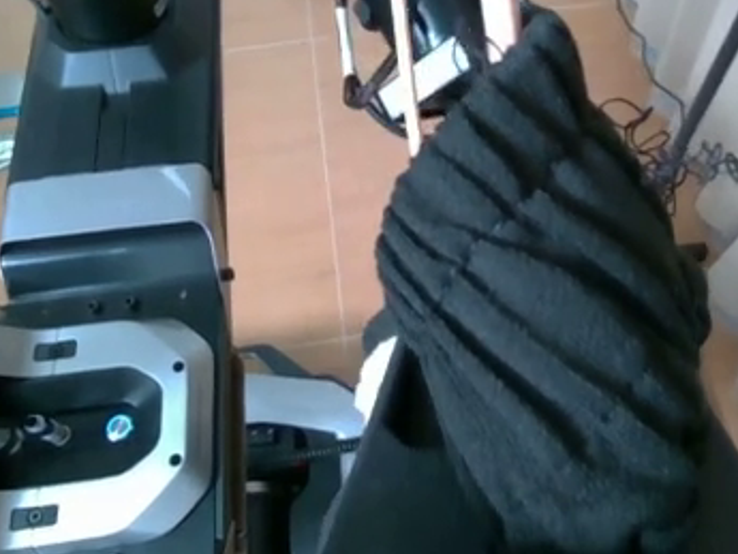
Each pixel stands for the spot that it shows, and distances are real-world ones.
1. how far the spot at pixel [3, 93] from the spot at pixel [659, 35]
Roughly 61.7in in a straight line.
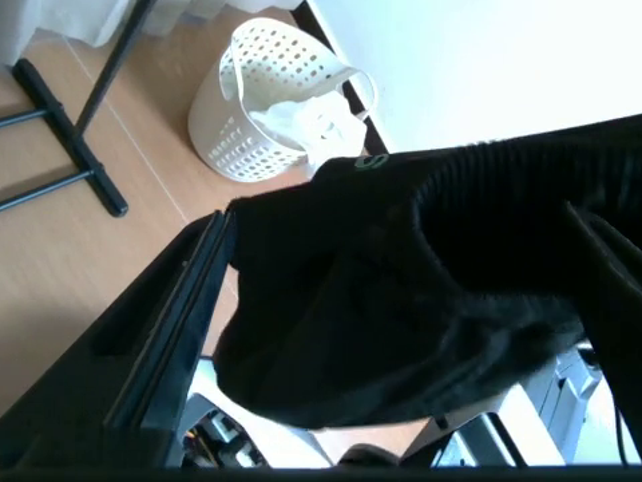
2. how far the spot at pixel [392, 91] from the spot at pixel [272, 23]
Roughly 21.0in in a straight line.
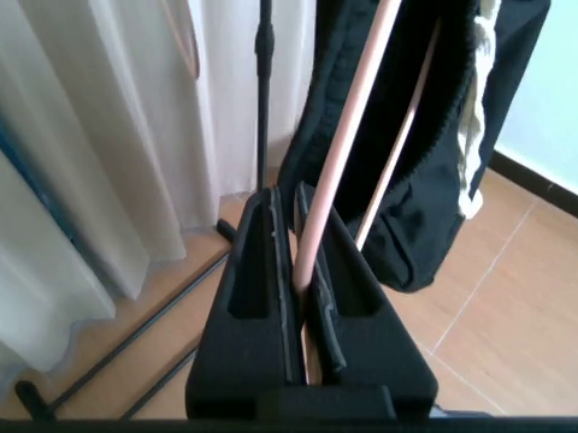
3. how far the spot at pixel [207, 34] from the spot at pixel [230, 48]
Roughly 3.1in in a straight line.
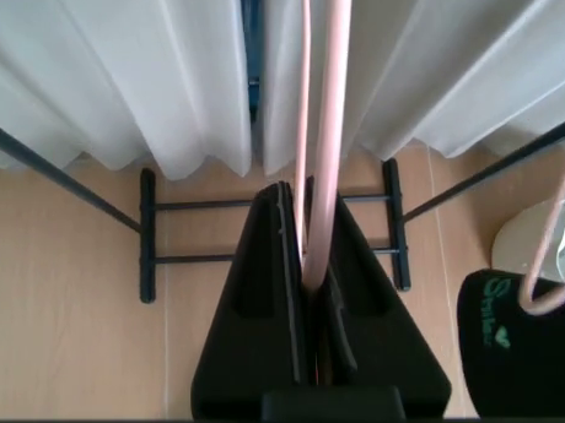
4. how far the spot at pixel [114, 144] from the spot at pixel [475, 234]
Roughly 43.8in in a straight line.
